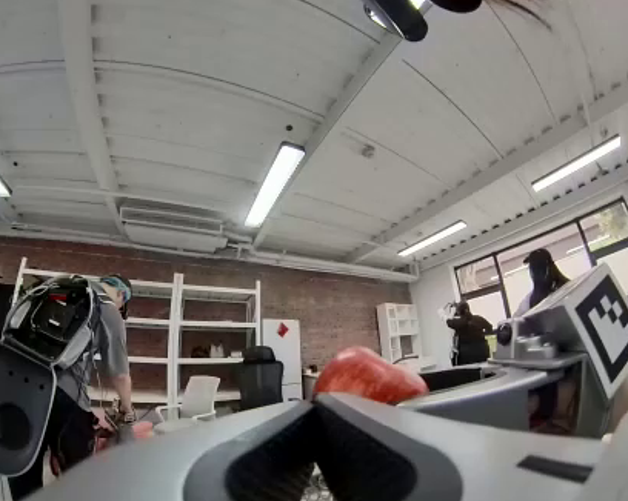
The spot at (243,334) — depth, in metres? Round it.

~2.85 metres

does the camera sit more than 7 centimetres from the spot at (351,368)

yes

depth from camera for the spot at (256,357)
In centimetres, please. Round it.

~215 centimetres

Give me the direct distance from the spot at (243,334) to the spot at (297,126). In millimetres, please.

~2498 millimetres

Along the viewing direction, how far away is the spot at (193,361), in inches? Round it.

~81 inches

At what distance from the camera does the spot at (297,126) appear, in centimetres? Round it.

~188 centimetres

